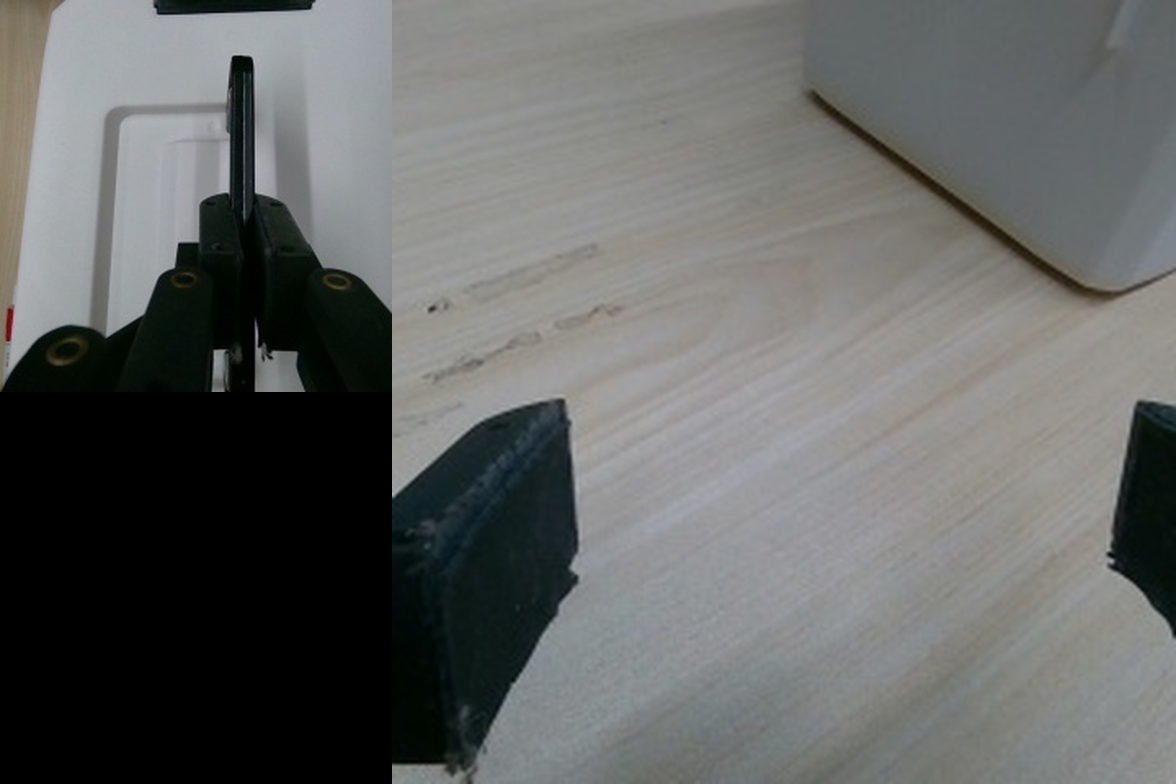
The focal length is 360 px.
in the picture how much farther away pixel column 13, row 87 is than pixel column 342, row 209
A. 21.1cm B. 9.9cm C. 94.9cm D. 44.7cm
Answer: A
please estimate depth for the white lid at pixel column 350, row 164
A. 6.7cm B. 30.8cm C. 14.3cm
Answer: C
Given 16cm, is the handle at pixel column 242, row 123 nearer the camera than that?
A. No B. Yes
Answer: B
